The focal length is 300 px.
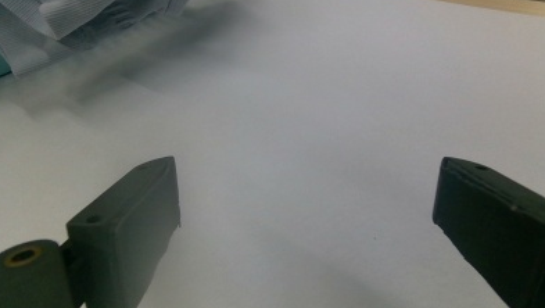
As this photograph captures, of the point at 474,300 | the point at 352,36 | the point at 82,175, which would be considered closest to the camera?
the point at 474,300

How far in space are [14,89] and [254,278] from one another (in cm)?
30.1

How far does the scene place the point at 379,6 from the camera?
1.130ft

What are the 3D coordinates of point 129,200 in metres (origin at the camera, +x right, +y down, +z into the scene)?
(-0.032, 0.011, 0.069)

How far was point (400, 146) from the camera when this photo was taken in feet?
0.63

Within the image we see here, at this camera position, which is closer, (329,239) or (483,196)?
(483,196)

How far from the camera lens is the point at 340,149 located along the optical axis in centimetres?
19.5

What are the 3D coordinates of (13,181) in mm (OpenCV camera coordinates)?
(-173, 18, 203)

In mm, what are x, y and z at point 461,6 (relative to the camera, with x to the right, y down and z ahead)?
(210, -165, 327)

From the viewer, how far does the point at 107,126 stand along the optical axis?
23.4 centimetres

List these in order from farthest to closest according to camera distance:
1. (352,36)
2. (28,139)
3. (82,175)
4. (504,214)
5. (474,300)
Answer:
(352,36) → (28,139) → (82,175) → (474,300) → (504,214)

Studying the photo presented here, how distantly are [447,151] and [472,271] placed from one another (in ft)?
0.25

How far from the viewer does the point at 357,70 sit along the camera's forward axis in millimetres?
257

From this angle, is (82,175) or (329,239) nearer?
(329,239)

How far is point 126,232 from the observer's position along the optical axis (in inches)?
2.48

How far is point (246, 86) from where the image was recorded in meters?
0.25

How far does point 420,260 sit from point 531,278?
8.5cm

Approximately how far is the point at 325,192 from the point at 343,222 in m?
0.02

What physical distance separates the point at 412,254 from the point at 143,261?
12.5 cm

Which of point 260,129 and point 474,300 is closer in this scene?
point 474,300

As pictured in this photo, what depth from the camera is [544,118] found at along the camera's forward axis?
19.7cm

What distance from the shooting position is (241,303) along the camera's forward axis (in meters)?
0.14

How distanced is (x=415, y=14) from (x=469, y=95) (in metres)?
0.15
